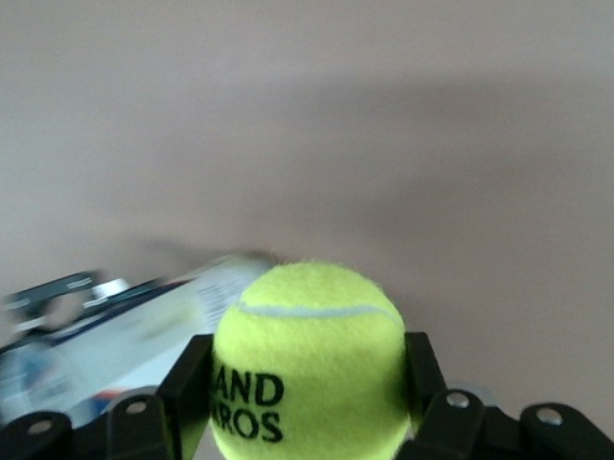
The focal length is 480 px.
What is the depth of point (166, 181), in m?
0.50
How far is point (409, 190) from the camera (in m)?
0.38
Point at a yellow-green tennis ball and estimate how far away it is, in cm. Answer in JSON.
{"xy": [309, 393], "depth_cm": 12.0}
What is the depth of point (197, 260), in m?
0.50
